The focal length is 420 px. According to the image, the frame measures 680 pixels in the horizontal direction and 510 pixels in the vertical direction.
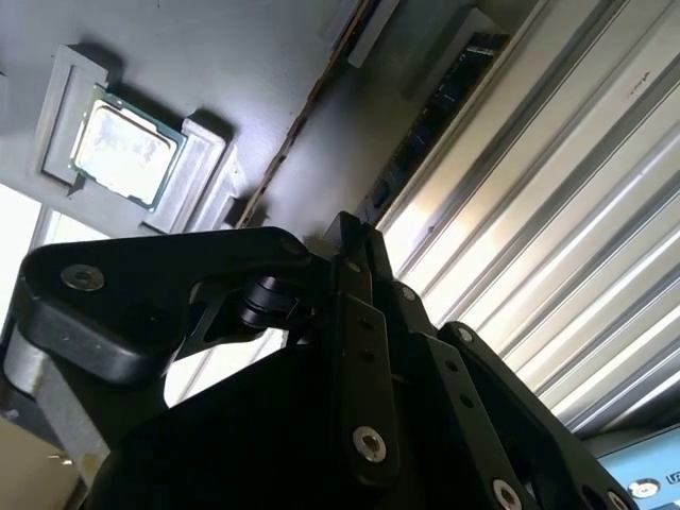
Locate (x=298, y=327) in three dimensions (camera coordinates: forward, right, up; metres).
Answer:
(0.107, -0.010, -0.019)

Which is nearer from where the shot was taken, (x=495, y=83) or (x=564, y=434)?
(x=564, y=434)

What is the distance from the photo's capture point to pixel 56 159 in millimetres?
167

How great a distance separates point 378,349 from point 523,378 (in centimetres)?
19.6

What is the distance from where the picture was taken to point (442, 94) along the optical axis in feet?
0.52

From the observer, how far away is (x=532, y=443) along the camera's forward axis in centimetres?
8.6

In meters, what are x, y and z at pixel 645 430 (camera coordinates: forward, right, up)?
(0.255, 0.188, -0.108)

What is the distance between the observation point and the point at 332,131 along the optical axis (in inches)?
6.75

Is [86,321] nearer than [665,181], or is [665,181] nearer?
[86,321]

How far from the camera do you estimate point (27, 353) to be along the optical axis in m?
0.07

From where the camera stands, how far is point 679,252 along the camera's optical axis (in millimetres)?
205

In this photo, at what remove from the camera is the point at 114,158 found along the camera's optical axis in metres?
0.16

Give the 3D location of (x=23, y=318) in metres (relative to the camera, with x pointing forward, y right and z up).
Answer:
(0.066, -0.050, -0.010)

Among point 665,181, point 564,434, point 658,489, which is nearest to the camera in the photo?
point 564,434

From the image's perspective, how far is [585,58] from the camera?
0.541ft

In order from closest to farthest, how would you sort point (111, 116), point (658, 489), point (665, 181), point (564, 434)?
point (564, 434), point (111, 116), point (665, 181), point (658, 489)

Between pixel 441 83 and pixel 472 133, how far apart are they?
0.03 m

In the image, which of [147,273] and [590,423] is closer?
[147,273]

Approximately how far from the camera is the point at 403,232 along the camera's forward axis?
20.0cm

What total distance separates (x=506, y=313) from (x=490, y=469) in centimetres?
17.1

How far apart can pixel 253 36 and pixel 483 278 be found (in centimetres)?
15.2

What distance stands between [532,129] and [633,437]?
20.1 centimetres

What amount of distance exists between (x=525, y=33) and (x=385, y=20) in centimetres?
5.6
